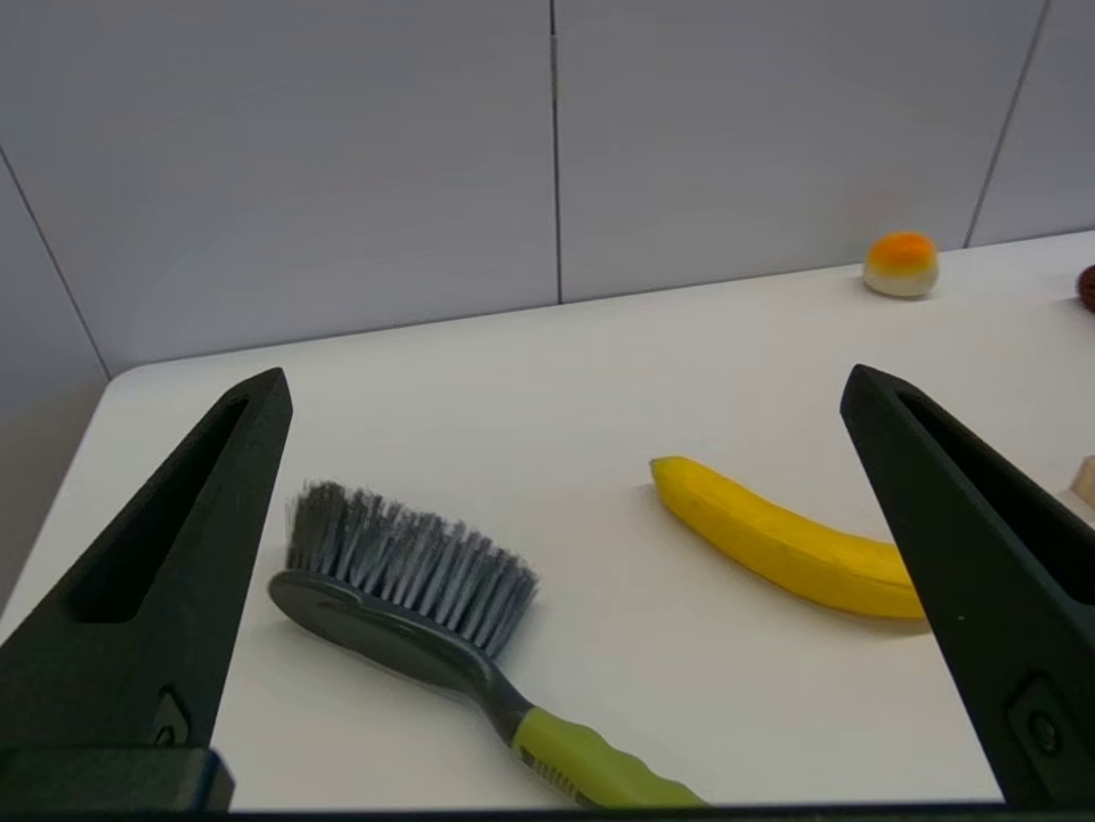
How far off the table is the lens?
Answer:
13.1 in
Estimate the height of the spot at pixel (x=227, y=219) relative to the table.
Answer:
4.6 in
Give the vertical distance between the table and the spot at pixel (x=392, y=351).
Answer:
0.0 in
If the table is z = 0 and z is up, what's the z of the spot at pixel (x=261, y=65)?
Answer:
8.8 in
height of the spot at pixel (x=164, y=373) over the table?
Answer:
0.0 in
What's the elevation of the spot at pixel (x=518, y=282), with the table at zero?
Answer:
1.0 in
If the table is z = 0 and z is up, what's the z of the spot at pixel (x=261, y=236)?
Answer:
3.9 in
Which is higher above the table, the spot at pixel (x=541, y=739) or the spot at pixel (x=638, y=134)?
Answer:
the spot at pixel (x=638, y=134)
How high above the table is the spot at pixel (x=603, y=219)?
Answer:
2.9 in
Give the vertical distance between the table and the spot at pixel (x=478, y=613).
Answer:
1.2 in
